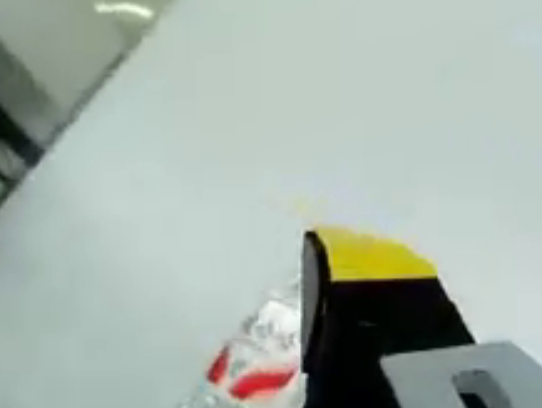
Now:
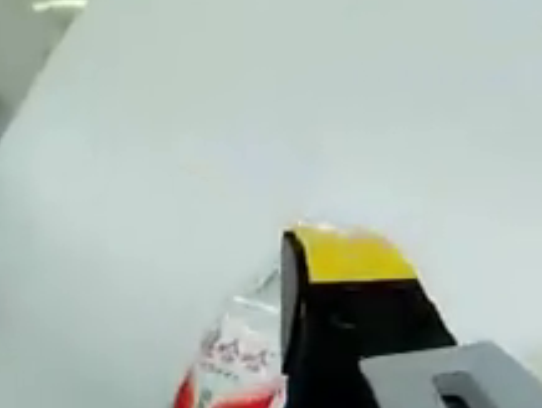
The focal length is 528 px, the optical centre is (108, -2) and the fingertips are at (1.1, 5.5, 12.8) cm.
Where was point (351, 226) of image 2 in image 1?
[372, 233]
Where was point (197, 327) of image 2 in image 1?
[236, 311]
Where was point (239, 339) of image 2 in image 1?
[275, 321]
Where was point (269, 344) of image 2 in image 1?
[299, 327]
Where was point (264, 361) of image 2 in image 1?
[293, 342]
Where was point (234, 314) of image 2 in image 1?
[273, 301]
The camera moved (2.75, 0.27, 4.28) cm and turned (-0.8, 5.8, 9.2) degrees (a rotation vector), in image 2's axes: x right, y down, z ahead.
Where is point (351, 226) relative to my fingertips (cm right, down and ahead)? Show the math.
Same point in image 1: (372, 233)
Lens distortion: too large to triangulate
Depth by eye ≈ 22.1 cm
Right of the camera ≈ 11.9 cm
Down from the camera ≈ 11.2 cm
Offset = (right, down, depth) - fingertips = (11.9, 11.2, 22.1) - (1.1, 5.5, 12.8) = (10.8, 5.7, 9.3) cm
Between the fingers? no
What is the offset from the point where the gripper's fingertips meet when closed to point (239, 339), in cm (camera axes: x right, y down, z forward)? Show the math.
Same point in image 1: (275, 321)
Lens distortion: significant, but it mostly cancels in the depth
Without the rotation = (275, 321) rotated by (0.8, -5.8, -9.2) degrees = (263, 276)
Shift in y = 276 - 339 = -63 px
Pixels from centre = 276 - (-2) = 278 px
Depth = (focal length × move down - pixels from centre × move ahead) / shift = (528 × 0.27 - 278 × 4.28) / (-63) = (142.56 - 1189.84) / (-63) = -1047.28 / (-63) = 16.6 cm
Right of the camera ≈ 5.0 cm
Down from the camera ≈ 13.0 cm
Offset = (right, down, depth) - fingertips = (5.0, 13.0, 16.6) - (1.1, 5.5, 12.8) = (3.9, 7.5, 3.8) cm
Between the fingers? no
